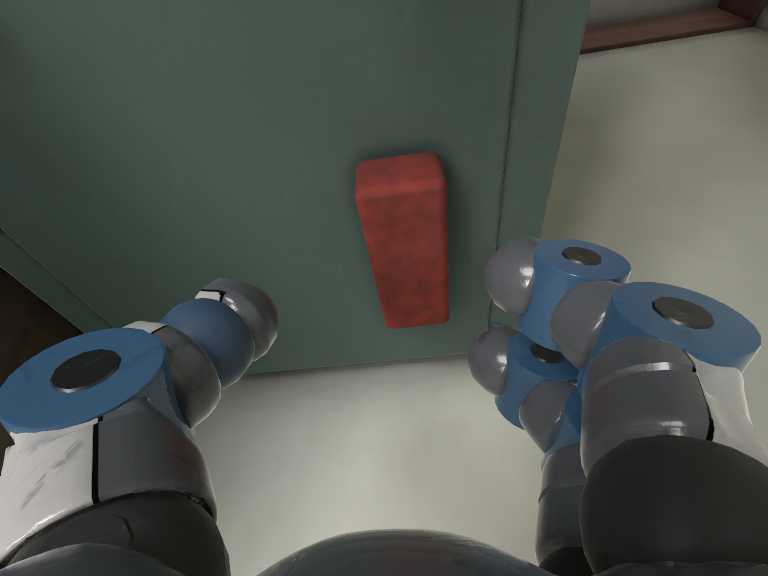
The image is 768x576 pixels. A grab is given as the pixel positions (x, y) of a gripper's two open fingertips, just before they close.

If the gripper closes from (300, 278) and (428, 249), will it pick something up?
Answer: No

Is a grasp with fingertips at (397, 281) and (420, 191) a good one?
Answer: No

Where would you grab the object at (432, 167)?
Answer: [[349, 248], [467, 234]]

